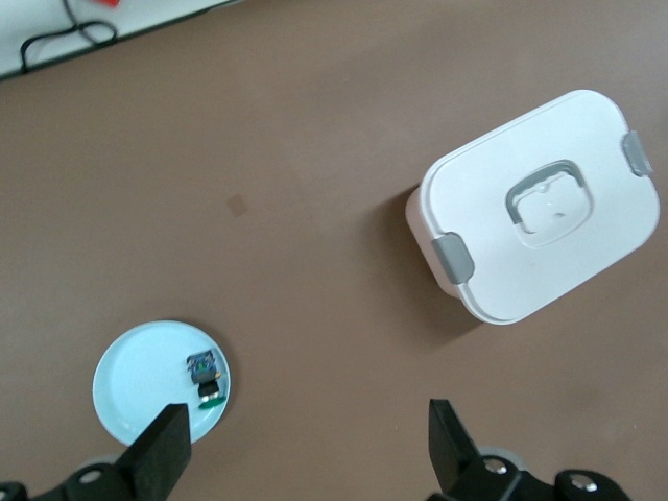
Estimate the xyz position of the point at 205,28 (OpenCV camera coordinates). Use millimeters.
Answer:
(-201, -344, 610)

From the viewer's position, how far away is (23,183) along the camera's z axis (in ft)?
1.850

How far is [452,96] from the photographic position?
0.678 metres

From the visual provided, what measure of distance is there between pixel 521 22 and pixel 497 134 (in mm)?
329

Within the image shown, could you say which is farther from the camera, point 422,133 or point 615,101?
point 615,101

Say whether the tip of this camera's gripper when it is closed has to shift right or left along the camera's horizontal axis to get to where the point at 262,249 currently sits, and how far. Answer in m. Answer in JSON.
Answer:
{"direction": "left", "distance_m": 0.104}

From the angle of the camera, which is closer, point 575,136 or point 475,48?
point 575,136

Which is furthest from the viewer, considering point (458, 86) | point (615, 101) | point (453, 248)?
point (615, 101)

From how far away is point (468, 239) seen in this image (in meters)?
0.513

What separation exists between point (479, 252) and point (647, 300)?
0.454 meters

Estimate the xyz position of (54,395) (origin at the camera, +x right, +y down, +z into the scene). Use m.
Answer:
(-0.398, 0.198, 0.565)

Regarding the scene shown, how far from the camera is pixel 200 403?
23.52 inches

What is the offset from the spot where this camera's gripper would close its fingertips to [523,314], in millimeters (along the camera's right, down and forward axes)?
(252, 15, 360)

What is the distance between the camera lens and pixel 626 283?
2.389ft

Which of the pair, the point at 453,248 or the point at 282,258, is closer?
the point at 453,248

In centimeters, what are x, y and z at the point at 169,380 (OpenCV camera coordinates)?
(-24.7, 18.4, 59.1)

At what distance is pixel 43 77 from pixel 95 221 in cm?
21.6

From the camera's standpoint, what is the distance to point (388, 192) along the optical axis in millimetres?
656

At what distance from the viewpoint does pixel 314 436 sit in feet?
2.057

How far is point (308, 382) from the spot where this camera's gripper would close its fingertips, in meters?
0.483

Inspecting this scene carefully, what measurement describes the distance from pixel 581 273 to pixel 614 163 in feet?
0.518

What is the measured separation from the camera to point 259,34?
0.624 metres

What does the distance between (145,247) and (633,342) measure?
2.779ft

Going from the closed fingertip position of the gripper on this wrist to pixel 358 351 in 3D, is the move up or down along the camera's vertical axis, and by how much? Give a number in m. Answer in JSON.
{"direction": "down", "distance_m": 0.090}

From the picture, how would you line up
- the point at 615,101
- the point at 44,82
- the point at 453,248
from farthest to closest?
the point at 615,101 → the point at 44,82 → the point at 453,248

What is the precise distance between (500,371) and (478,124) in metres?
0.420

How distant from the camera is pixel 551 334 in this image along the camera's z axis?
0.700 m
